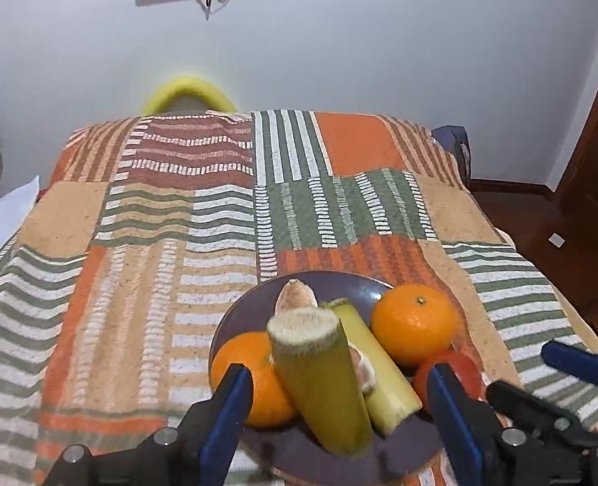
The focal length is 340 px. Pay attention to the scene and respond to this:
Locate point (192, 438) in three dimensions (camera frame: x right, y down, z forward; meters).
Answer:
(-0.028, 0.048, 0.072)

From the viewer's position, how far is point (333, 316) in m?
0.154

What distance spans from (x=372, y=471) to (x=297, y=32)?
1282mm

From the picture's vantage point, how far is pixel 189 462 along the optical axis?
65 millimetres

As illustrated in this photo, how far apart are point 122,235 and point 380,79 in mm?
1227

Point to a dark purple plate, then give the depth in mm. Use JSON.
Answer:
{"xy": [340, 470], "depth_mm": 177}

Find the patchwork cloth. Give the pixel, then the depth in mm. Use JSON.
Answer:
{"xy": [147, 270], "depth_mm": 311}

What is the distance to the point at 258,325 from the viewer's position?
0.258 metres

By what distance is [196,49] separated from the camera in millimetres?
1040

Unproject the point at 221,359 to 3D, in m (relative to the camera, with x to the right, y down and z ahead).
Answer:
(-0.048, 0.068, 0.192)

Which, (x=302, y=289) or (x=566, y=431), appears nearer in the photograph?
(x=566, y=431)

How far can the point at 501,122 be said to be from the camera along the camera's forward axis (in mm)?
1461

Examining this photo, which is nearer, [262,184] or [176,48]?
[262,184]

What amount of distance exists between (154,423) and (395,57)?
1404 mm

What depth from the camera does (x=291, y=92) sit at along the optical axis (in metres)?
1.227

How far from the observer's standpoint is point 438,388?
0.088m

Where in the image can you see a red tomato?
(461, 371)

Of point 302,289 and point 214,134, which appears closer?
point 302,289

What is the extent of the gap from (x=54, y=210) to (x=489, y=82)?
1.687 meters

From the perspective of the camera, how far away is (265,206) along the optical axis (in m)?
0.416
